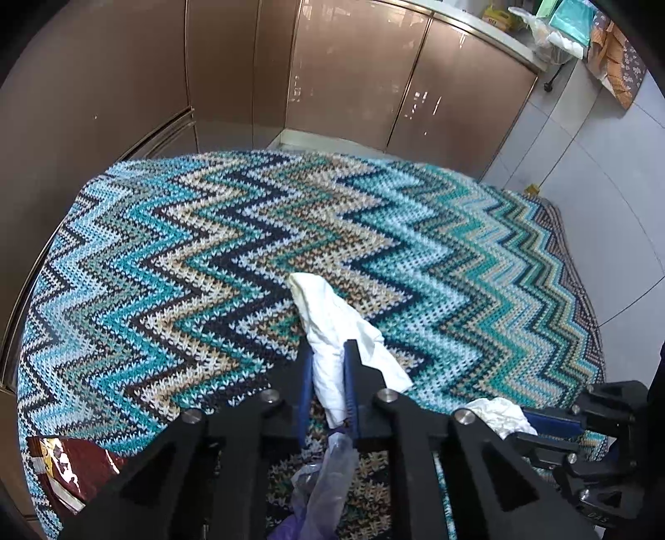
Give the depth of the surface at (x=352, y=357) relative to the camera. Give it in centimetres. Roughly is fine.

11

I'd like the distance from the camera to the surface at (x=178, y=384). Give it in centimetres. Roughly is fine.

11

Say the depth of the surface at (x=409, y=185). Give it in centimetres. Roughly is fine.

22

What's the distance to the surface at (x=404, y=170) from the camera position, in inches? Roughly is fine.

9

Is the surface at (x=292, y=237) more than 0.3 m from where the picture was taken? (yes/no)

No

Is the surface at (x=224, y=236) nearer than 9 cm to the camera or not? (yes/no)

No

